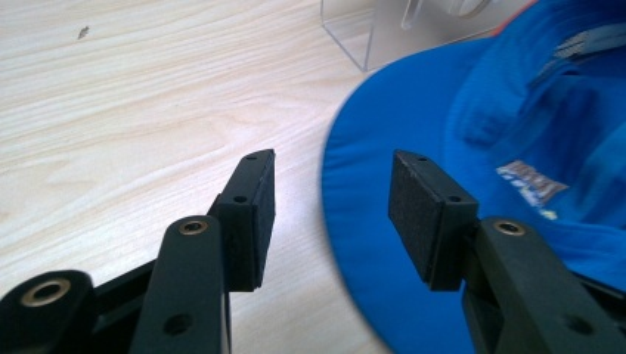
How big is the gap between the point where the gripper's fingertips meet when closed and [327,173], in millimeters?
65

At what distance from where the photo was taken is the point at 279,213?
0.168 metres

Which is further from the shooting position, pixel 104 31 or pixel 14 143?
pixel 104 31

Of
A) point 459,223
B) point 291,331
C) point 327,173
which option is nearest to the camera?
point 459,223

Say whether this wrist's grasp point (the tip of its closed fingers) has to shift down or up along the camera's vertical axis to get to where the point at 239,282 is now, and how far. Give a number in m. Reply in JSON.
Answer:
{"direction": "down", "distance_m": 0.026}

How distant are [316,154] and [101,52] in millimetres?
180

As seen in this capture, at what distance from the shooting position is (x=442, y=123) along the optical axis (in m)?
0.186

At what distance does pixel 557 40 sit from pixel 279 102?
17.3cm

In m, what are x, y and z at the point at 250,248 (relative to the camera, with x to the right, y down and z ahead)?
(-0.016, 0.018, 0.081)

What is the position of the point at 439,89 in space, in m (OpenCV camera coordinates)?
(0.081, -0.057, 0.205)

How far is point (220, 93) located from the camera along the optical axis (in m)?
0.213

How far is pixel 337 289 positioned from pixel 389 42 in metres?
0.159

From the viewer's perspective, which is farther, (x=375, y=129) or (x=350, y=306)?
(x=375, y=129)

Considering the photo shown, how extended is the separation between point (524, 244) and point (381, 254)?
94 millimetres

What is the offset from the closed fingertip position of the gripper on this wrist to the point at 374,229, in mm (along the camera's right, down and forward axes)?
(21, 24, 49)

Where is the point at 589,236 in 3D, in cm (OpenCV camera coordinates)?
(10.6, 2.3, 12.2)

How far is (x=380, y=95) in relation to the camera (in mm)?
203

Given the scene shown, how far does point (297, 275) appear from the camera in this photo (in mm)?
151

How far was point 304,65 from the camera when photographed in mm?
230

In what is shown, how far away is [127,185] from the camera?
0.174 metres

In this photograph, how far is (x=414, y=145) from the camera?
18.0 centimetres

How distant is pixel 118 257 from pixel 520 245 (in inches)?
6.42

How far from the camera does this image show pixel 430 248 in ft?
0.258

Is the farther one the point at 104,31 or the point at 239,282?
the point at 104,31

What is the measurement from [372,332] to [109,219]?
5.50 inches

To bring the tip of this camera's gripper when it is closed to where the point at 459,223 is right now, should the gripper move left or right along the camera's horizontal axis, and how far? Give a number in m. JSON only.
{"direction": "right", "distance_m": 0.025}

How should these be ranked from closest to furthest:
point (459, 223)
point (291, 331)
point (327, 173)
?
point (459, 223) < point (291, 331) < point (327, 173)
